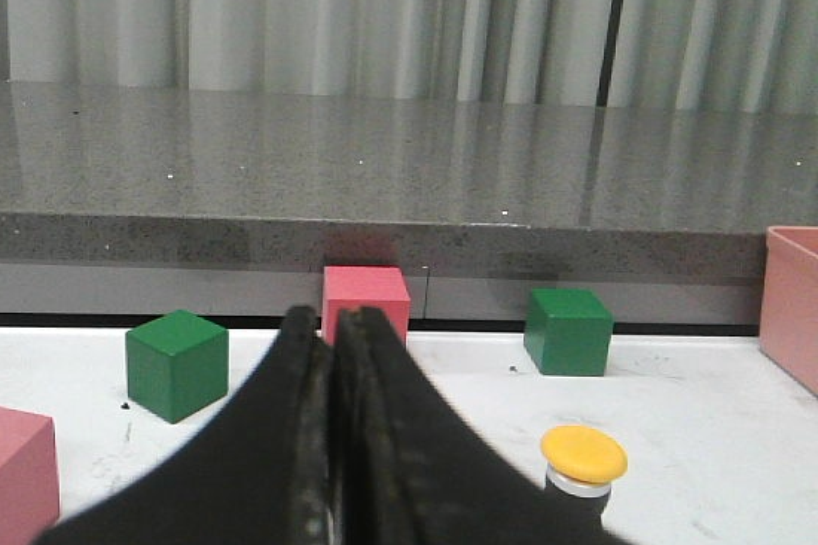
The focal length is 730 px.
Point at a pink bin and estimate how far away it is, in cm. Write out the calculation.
Pixel: (790, 301)
Edge pixels: (788, 227), (788, 373)
Apparent size = 373 - 227 = 146 px
Real size: about 11.3 cm
Depth = focal length * real size / apparent size = 730 * 11.3 / 146 = 56.5 cm
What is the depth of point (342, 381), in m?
0.11
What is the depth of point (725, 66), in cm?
123.8
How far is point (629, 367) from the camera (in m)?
0.56
